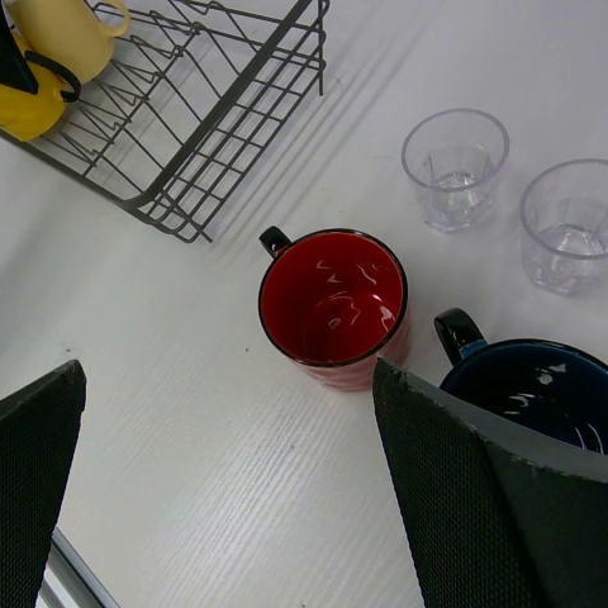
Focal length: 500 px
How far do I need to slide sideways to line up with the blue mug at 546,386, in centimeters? Probably 16.7 centimeters right.
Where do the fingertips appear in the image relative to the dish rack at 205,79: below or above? In the image, the fingertips are below the dish rack at 205,79.
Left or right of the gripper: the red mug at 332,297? Hmm, right.
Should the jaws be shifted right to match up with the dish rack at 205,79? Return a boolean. false
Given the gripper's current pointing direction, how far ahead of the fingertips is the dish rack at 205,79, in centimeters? Something like 43.1 centimeters.
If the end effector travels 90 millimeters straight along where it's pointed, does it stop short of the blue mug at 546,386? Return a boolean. false
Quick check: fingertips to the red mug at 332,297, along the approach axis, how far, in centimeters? Estimated 15.7 centimeters.
